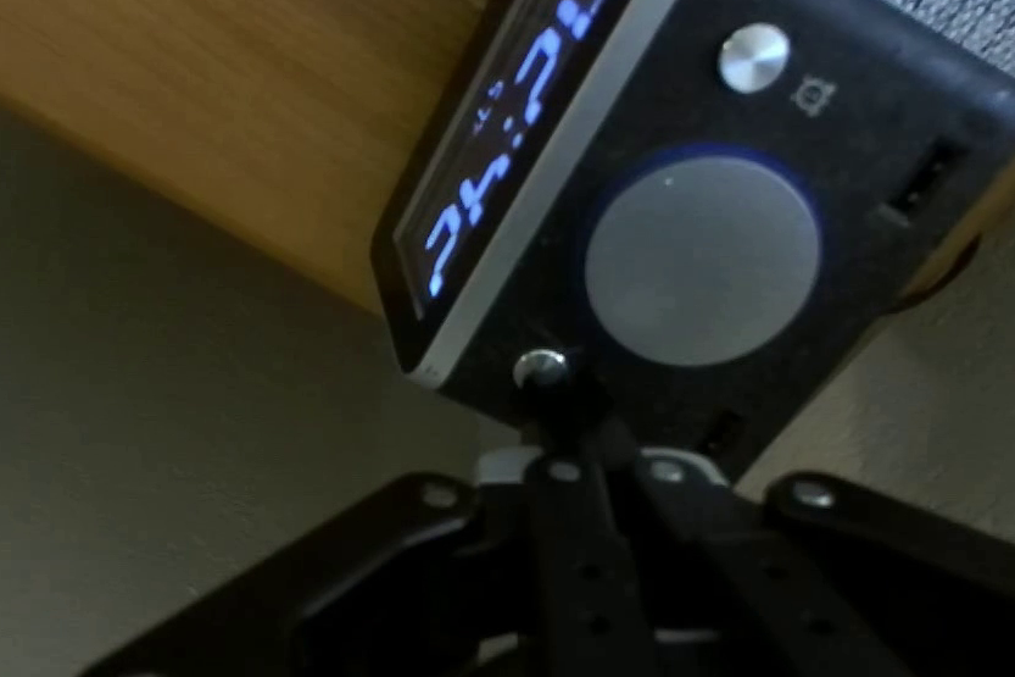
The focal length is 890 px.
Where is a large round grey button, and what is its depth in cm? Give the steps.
Pixel: (701, 256)
Edges: (603, 329), (799, 194)
Size in the image = √((799 - 603)² + (329 - 194)²) = 238 px
Actual size ≈ 3.9 cm
Depth = focal length · actual size / size in the image = 890 · 3.9 / 238 = 14.6 cm
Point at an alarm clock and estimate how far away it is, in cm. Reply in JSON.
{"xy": [712, 146], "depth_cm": 14.7}
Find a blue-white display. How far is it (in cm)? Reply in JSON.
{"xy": [561, 3], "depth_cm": 16.8}
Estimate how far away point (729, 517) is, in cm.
11.5
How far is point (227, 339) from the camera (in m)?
0.58
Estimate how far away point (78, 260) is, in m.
0.55
